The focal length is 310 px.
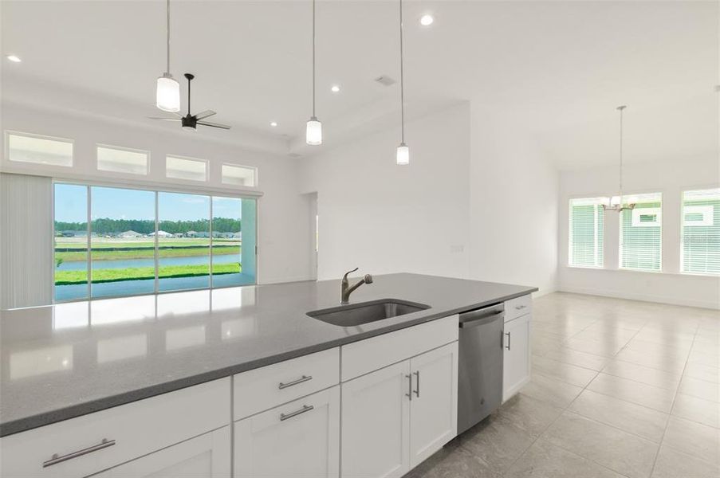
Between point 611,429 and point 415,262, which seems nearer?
point 611,429

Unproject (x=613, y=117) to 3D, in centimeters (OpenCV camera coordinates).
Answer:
(454, -218, 555)

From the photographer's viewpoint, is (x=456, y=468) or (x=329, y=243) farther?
(x=329, y=243)

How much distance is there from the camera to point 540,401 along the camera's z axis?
252 centimetres

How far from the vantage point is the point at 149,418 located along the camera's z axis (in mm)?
866

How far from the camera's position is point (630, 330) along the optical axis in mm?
4449

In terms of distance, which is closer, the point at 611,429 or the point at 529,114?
the point at 611,429

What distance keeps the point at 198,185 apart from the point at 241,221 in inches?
53.5

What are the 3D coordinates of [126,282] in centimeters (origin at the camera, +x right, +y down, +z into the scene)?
(-484, 90, 642)

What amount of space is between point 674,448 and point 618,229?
6.23 meters

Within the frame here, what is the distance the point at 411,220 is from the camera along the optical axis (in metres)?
5.71

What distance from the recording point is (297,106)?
558 centimetres

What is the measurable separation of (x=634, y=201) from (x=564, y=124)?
95.4 inches

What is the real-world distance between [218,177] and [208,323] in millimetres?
6541

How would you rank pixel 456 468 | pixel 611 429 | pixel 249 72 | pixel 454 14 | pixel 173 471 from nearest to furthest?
pixel 173 471
pixel 456 468
pixel 611 429
pixel 454 14
pixel 249 72

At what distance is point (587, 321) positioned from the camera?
4.88m

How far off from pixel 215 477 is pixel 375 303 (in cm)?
122

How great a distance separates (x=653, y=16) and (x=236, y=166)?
734 cm

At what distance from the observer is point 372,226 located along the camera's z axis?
6.50 m

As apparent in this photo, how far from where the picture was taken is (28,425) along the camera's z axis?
0.71 meters

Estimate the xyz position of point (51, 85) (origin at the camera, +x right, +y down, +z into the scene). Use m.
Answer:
(-4.85, -2.41, 4.87)

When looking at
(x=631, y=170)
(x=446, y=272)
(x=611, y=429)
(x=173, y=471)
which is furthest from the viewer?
(x=631, y=170)

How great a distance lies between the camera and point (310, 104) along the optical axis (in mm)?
5480
